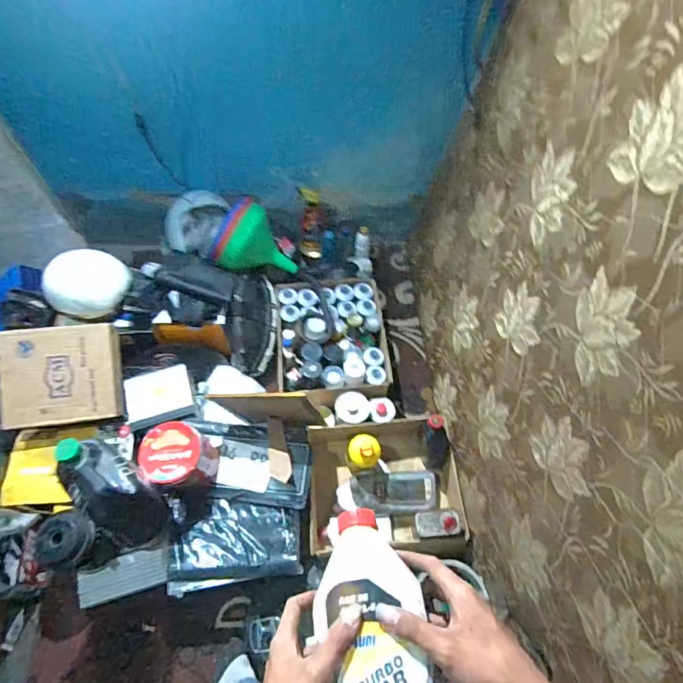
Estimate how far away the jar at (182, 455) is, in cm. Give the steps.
Edges: (135, 456), (219, 456)
Actual size ≈ 21.9 cm
Apparent size = 219 - 135 = 84 px
Focal length ≈ 450 px
Distance from the camera = focal length · actual size / apparent size = 450 · 21.9 / 84 = 117.3 cm
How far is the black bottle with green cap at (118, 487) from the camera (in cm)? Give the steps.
Edges: (58, 443), (158, 536)
Actual size ≈ 27.8 cm
Apparent size = √((158 - 58)² + (536 - 443)²) = 137 px
Distance from the camera = focal length · actual size / apparent size = 450 · 27.8 / 137 = 91.3 cm
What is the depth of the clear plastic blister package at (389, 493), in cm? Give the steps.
Edges: (351, 493), (438, 492)
Actual size ≈ 25.7 cm
Apparent size = √((438 - 351)² + (493 - 492)²) = 87 px
Distance from the camera = focal length · actual size / apparent size = 450 · 25.7 / 87 = 132.9 cm
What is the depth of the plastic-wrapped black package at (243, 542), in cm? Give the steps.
Edges: (168, 554), (301, 530)
Actual size ≈ 35.3 cm
Apparent size = √((301 - 168)² + (554 - 530)²) = 135 px
Distance from the camera = focal length · actual size / apparent size = 450 · 35.3 / 135 = 117.7 cm
